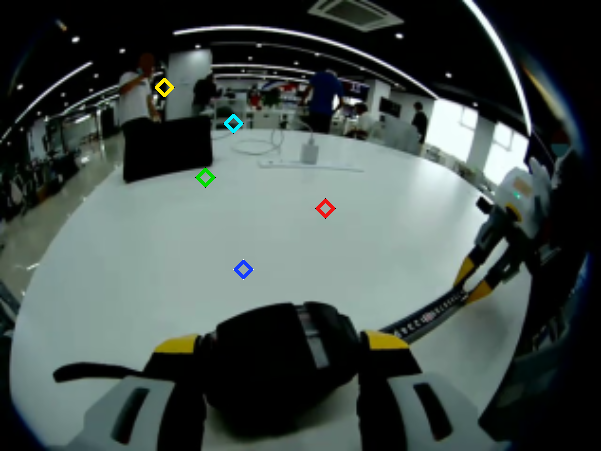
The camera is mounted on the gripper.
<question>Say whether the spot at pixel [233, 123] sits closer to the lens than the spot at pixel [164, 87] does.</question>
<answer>Yes</answer>
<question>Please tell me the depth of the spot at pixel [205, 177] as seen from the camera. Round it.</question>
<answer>37cm</answer>
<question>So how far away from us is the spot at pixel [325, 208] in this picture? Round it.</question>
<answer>32cm</answer>
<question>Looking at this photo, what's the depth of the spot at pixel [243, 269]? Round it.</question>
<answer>20cm</answer>
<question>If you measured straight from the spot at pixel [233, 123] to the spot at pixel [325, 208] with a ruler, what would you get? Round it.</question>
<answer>279cm</answer>
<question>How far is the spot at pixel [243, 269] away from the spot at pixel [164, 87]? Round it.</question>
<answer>606cm</answer>
